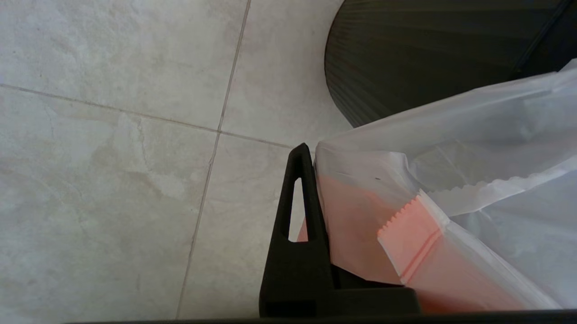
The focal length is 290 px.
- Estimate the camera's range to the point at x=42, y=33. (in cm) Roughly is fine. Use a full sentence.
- The depth at the point at x=42, y=33 is 29 centimeters.
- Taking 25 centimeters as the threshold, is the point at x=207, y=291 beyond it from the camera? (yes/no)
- yes
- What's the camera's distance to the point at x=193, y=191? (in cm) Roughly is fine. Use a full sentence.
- Relative to the camera, the point at x=193, y=191 sits at a depth of 40 centimeters.
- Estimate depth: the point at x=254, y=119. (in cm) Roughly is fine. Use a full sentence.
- From the viewpoint of this photo, the point at x=254, y=119 is 37 centimeters away.
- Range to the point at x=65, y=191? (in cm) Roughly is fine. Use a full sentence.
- The distance between the lens and the point at x=65, y=191 is 37 centimeters.
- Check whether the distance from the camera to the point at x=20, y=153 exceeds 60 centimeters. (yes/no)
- no
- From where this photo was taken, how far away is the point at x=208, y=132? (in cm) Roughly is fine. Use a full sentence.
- From the look of it, the point at x=208, y=132 is 36 centimeters from the camera.
